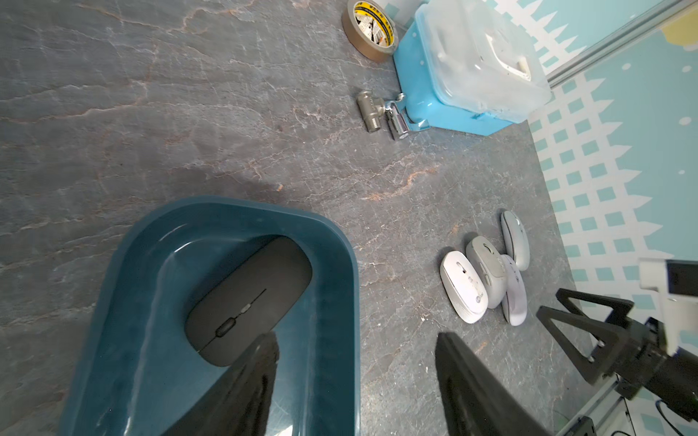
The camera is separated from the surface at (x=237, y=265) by 223 millimetres.
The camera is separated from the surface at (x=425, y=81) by 375 millimetres.
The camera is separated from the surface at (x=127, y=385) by 167 millimetres.
